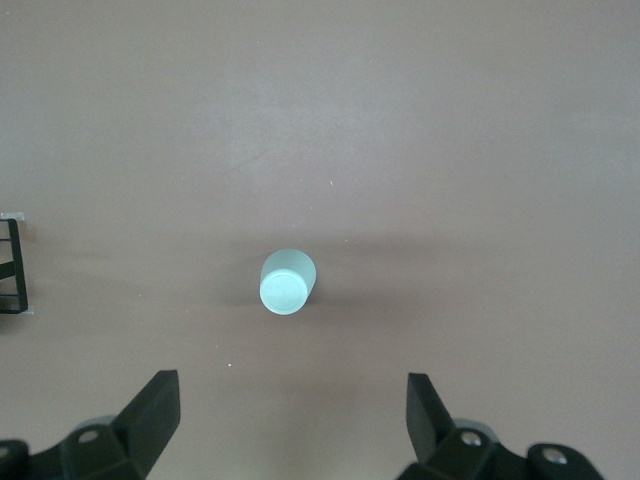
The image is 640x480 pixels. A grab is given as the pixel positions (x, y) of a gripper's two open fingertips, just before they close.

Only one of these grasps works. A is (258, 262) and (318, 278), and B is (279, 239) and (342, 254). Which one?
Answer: A

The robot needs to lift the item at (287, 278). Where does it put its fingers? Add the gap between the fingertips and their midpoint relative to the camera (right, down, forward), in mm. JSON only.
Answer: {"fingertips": [[255, 274], [317, 289]], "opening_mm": 79, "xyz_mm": [-45, 50, 481]}

